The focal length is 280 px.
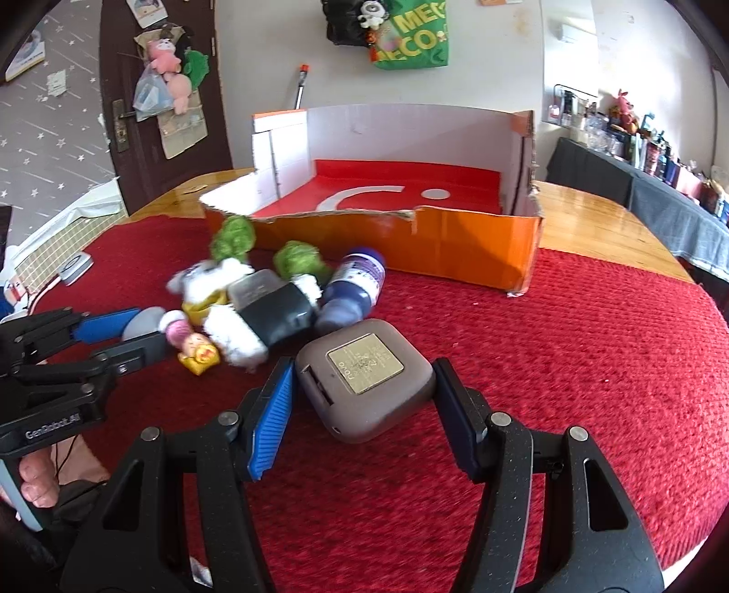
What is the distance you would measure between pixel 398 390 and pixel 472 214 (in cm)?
9.6

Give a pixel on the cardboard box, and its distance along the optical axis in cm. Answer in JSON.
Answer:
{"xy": [456, 249], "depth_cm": 15.6}

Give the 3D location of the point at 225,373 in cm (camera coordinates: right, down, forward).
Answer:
(-7.3, 4.3, 13.1)

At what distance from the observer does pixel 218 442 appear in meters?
0.061

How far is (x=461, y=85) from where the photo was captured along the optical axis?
1.050 m

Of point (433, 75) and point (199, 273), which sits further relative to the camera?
point (433, 75)

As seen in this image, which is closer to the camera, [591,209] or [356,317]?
[356,317]

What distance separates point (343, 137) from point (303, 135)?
5.8cm

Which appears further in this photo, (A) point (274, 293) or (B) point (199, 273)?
(B) point (199, 273)

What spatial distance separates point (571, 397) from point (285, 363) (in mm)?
136

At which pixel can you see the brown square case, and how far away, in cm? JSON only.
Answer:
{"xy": [365, 379], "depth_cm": 9.9}

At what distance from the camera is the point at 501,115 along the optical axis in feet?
0.826

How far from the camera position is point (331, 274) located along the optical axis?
0.178m

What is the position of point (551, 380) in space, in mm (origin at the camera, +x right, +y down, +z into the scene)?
(95, 44, 113)

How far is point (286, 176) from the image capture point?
0.337 metres

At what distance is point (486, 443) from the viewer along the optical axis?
0.066 metres

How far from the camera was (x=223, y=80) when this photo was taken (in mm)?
1304

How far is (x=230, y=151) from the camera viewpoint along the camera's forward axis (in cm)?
163.6

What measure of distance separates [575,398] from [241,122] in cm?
203.3
